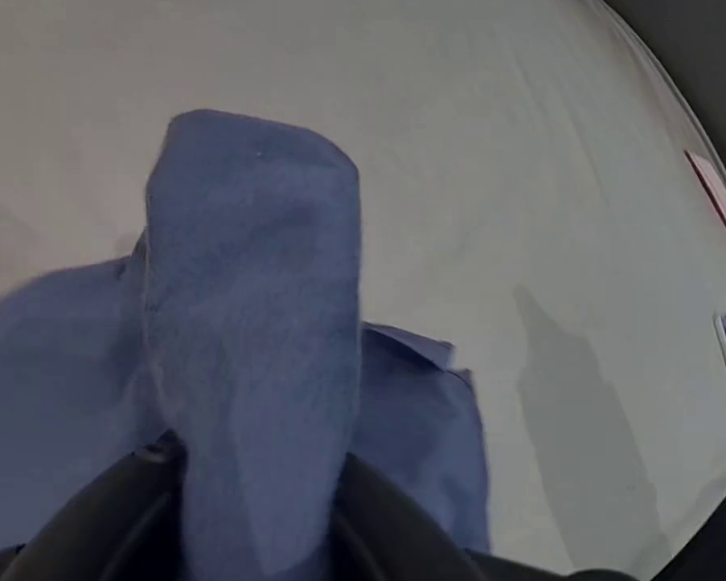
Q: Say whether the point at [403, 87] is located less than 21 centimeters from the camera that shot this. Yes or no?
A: no
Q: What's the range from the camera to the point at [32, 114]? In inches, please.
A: The depth is 8.6 inches.
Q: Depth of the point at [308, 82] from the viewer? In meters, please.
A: I'd say 0.337 meters.
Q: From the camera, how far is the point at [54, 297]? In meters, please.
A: It's roughly 0.190 meters from the lens.
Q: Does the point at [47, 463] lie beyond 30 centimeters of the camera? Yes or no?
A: no
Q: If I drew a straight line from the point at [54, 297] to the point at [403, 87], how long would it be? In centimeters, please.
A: 33.4 centimeters
